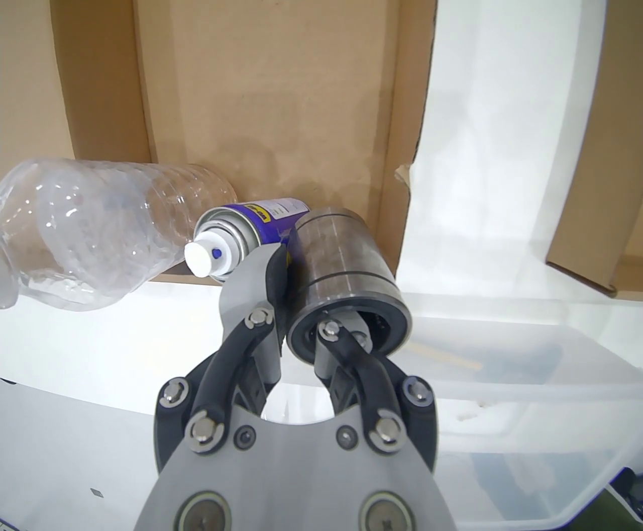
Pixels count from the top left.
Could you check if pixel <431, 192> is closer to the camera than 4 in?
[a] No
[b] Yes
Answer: [a]
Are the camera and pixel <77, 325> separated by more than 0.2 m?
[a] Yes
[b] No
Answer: [a]
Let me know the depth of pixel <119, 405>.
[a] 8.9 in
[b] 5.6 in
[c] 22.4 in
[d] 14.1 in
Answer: [d]
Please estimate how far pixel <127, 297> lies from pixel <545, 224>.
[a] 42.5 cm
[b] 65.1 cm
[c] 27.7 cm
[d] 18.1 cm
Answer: [a]
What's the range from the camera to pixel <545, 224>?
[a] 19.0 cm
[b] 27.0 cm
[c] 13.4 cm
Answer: [a]
